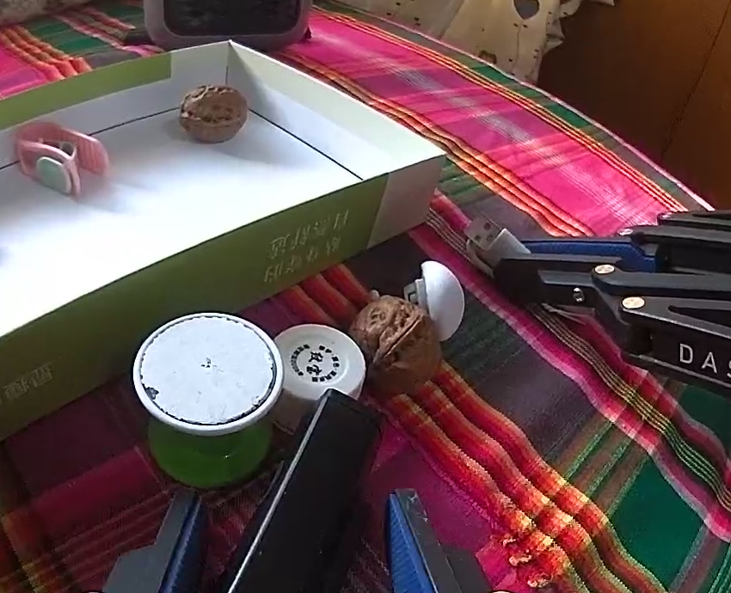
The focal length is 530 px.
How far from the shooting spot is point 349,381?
0.442 feet

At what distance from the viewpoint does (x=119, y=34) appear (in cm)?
36.8

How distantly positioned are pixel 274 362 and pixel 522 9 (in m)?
0.932

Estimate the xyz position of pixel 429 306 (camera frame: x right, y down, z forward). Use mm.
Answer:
(20, 3, 163)

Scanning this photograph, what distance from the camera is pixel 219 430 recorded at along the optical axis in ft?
0.337

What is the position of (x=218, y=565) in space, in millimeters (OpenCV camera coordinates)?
(-34, 63, 109)

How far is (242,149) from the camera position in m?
0.240

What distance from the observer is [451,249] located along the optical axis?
0.721ft

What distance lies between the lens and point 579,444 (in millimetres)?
160

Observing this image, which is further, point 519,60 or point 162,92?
point 519,60

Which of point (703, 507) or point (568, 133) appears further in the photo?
point (568, 133)

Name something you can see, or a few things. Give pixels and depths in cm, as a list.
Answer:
- black case (304, 525): 10.1 cm
- box (89, 302): 11.4 cm

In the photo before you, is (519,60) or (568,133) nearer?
(568,133)

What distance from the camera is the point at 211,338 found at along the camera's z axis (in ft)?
0.390

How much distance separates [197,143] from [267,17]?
152mm

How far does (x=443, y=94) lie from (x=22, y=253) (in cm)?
29.4

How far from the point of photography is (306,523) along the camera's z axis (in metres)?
0.102

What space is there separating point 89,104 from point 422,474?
0.719ft
